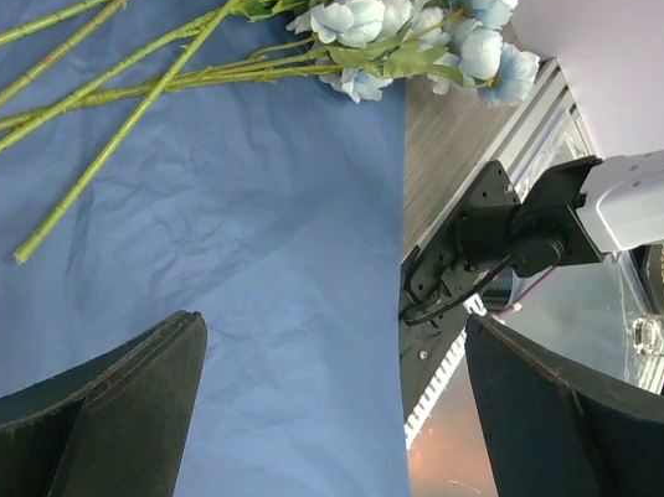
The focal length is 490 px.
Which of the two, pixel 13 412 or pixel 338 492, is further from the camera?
pixel 338 492

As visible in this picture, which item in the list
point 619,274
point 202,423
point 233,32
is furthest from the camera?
point 619,274

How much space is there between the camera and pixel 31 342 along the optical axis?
0.274 meters

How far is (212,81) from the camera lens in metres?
0.340

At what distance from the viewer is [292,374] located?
0.368 meters

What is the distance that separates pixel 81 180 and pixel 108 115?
46mm

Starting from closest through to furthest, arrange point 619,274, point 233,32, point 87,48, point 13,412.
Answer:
point 13,412 < point 87,48 < point 233,32 < point 619,274

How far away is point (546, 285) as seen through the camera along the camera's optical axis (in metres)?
0.601

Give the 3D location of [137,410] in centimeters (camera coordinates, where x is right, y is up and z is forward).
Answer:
(-4.0, -3.3, 10.0)

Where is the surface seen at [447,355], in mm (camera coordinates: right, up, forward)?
(116, -107, 483)

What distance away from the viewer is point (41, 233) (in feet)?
0.905

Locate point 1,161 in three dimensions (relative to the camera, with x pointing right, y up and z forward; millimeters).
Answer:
(-181, 48, 271)

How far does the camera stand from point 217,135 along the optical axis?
13.71 inches

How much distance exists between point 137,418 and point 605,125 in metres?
0.725

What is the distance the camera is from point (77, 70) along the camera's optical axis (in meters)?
0.295

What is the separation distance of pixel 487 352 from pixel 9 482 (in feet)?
0.339

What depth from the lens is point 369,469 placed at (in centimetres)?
39.5

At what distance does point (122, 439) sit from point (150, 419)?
0.046 ft

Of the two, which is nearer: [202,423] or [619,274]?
[202,423]

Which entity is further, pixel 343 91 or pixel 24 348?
pixel 343 91

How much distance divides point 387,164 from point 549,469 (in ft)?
1.228

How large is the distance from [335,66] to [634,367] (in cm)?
68.3

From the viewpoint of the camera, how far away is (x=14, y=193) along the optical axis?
0.273 meters
